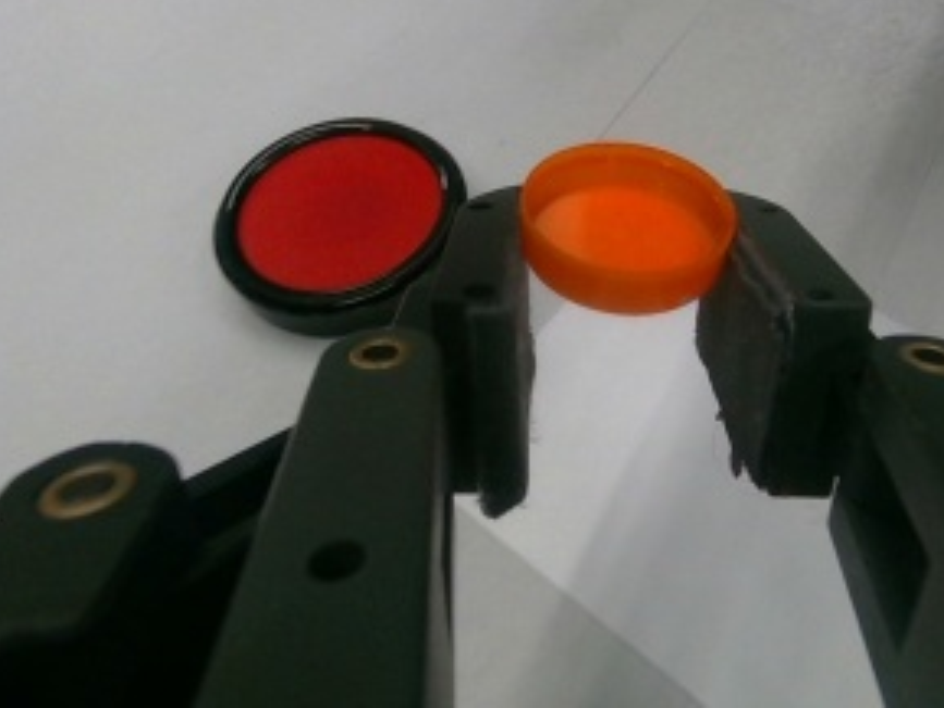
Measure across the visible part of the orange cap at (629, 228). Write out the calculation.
Actual span ≈ 2.6 cm
Opposite edges: (520, 213), (730, 243)
Apparent span = √((730 - 520)² + (243 - 213)²) = 212 px
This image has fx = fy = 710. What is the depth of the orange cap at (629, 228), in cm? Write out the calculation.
Depth = focal length × actual span / apparent span = 710 × 2.6 / 212 = 8.7 cm
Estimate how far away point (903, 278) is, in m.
0.193
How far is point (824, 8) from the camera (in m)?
0.255
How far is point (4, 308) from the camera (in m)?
0.194
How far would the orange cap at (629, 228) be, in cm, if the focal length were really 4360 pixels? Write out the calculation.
Depth = focal length × actual span / apparent span = 4360 × 2.6 / 212 = 53.5 cm
